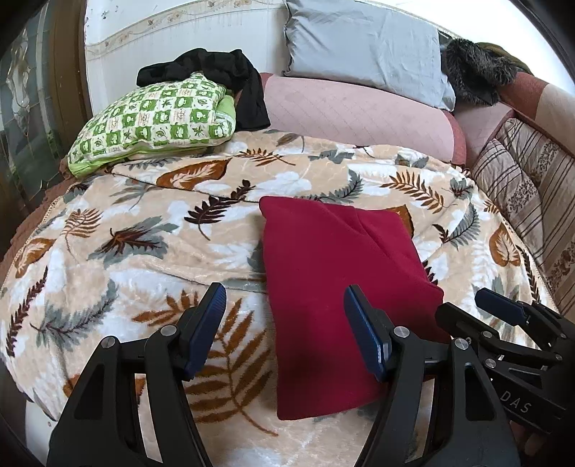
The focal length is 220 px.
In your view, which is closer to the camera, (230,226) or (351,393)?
(351,393)

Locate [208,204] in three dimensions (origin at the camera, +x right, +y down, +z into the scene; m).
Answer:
(-0.136, -0.056, 0.377)

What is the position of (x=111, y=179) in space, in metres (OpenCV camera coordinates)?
(-0.451, -0.147, 0.436)

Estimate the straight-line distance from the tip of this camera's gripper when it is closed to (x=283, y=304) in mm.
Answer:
65

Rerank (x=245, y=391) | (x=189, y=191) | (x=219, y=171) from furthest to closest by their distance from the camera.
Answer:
1. (x=219, y=171)
2. (x=189, y=191)
3. (x=245, y=391)

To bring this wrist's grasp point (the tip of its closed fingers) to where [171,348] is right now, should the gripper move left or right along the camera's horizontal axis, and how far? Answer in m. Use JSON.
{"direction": "left", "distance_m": 0.042}

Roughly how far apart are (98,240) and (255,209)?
29.3cm

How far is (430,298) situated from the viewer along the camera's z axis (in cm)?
17.9

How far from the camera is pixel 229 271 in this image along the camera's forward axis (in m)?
0.28

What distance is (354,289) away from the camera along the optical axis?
0.11 metres

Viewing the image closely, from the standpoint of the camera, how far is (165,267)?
10.16 inches

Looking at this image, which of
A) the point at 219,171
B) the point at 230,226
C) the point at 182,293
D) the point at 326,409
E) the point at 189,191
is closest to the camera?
the point at 326,409

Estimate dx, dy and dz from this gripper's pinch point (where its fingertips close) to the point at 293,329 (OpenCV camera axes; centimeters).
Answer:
(0.8, 4.2, 4.1)

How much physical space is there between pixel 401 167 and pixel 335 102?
25.7 cm

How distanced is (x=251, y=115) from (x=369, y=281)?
52.7 cm

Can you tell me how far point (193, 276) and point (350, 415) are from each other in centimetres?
23.3

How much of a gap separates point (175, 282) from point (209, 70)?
0.60 metres

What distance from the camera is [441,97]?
55.5 cm

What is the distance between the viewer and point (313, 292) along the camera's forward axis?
19.2 cm

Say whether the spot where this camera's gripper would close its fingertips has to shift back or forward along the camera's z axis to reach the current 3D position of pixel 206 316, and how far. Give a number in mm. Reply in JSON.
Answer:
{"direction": "back", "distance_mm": 44}

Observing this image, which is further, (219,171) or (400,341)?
(219,171)

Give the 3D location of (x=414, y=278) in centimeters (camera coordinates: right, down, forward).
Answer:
(13.5, 4.5, 20.1)

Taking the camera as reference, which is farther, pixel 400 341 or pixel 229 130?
pixel 229 130

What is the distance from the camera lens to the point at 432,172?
490mm

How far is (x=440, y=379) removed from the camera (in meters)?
0.06

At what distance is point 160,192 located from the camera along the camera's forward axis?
1.293 feet

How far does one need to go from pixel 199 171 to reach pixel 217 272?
0.28 metres
